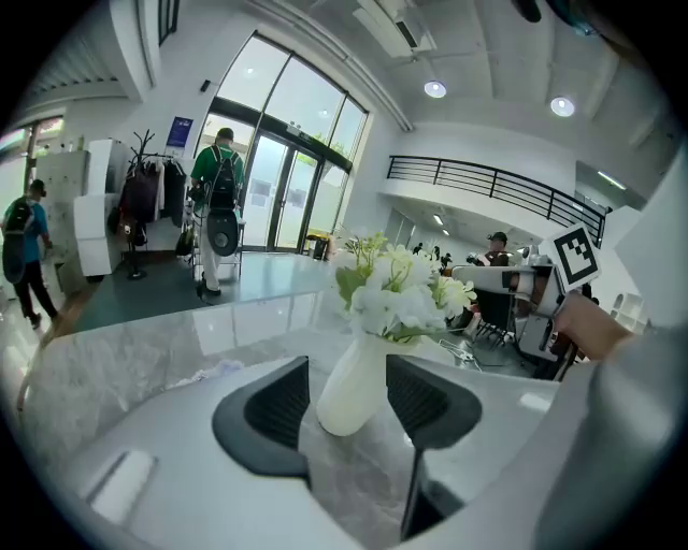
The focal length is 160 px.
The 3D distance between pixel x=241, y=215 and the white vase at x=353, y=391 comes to 3.42 m.
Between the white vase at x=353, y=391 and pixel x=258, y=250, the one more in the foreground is the white vase at x=353, y=391.
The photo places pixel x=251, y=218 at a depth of 2.81 m.
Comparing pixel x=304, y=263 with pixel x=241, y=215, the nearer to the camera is pixel x=241, y=215.
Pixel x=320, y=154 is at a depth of 3.11 m.
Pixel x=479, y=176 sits 2.92 m from the camera.
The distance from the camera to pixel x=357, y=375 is 0.18 m.
